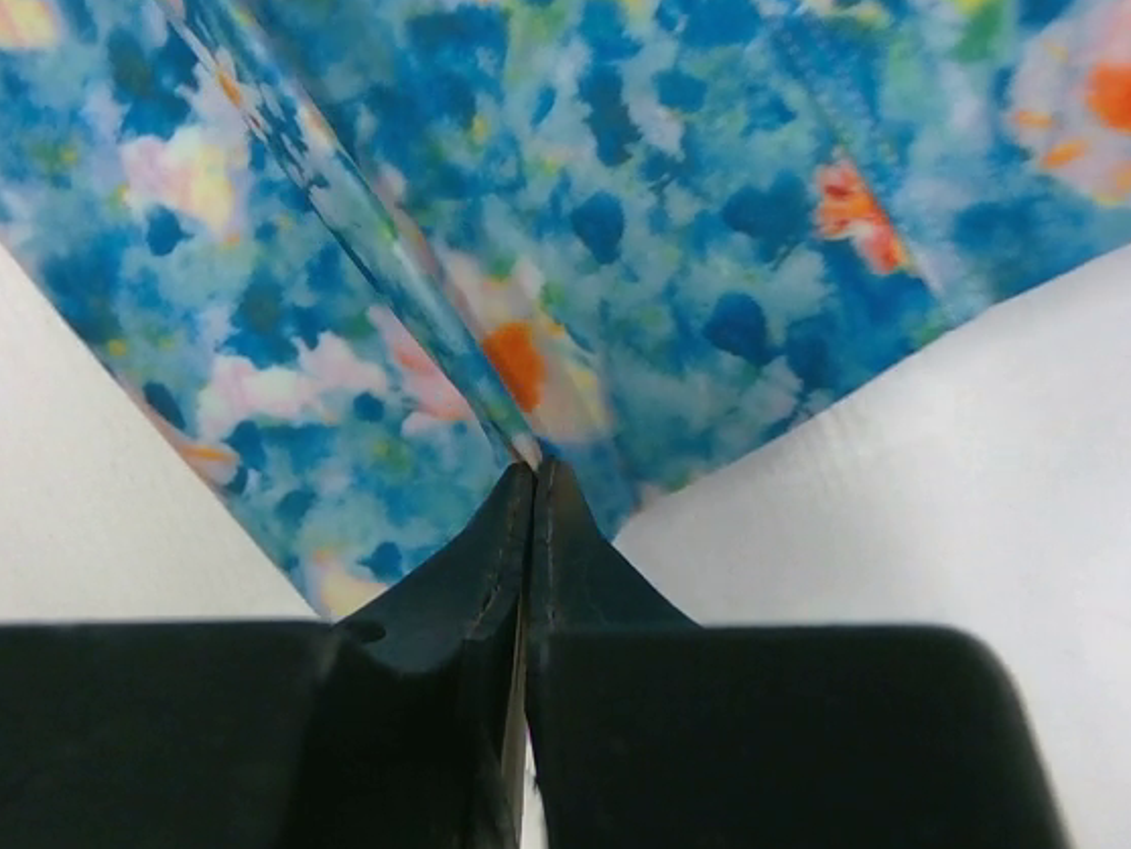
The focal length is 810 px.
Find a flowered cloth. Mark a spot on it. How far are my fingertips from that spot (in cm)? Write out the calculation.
Where the fingertips would meet: pixel (540, 481), depth ~ 14.9 cm
Flowered cloth: pixel (413, 187), depth ~ 15.1 cm
Forward = object depth - fingertip depth = 15.1 - 14.9 = 0.2 cm
Right of the fingertips ~ -2.4 cm
Down from the fingertips ~ -5.5 cm
Straight-line distance = sqrt(forward**2 + right**2 + down**2) = sqrt(0.2**2 + (-2.4)**2 + (-5.5)**2) = 6.0 cm
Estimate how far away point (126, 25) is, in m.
0.146
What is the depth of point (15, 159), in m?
0.155
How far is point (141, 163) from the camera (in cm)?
15.3
